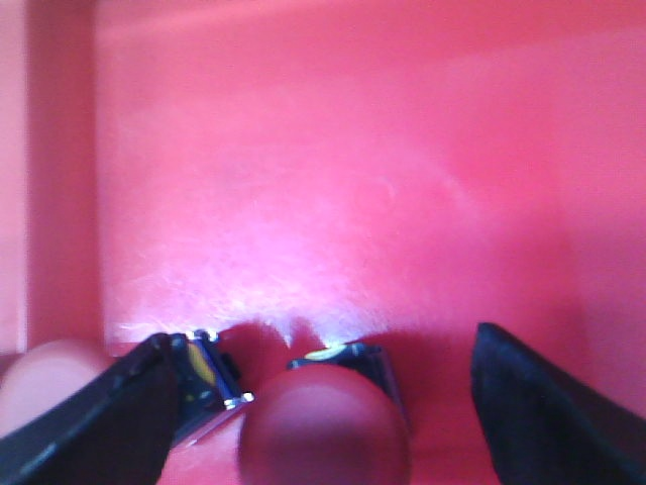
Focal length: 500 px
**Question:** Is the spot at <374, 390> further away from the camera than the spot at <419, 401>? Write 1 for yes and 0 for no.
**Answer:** 0

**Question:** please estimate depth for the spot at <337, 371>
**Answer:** about 10.9 cm

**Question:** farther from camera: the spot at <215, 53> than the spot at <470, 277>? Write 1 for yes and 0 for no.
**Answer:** 1

